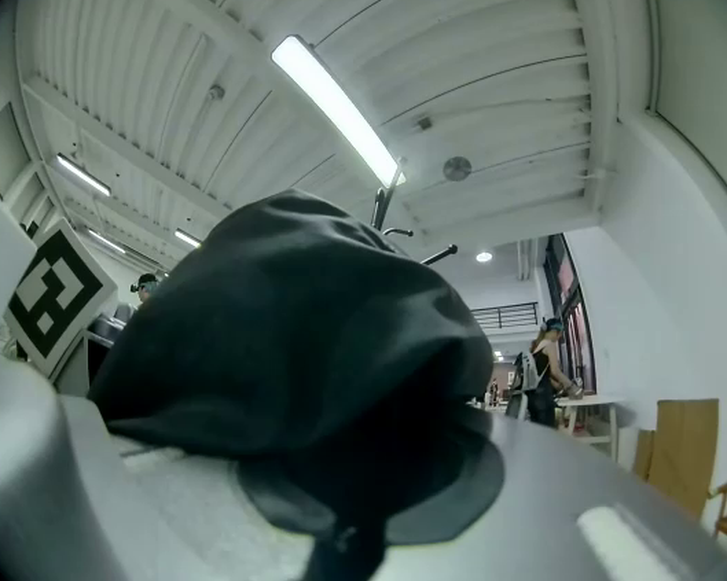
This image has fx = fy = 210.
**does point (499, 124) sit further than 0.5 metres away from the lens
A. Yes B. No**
A.

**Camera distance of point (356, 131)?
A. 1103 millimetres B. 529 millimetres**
A.

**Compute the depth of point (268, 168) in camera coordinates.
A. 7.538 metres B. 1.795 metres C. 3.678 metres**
B.

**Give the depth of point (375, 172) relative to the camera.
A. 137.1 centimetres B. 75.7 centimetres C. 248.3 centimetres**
A.

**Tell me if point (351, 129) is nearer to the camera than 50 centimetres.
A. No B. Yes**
A.

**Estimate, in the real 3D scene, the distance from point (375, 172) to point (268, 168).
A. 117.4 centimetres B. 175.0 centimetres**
A.

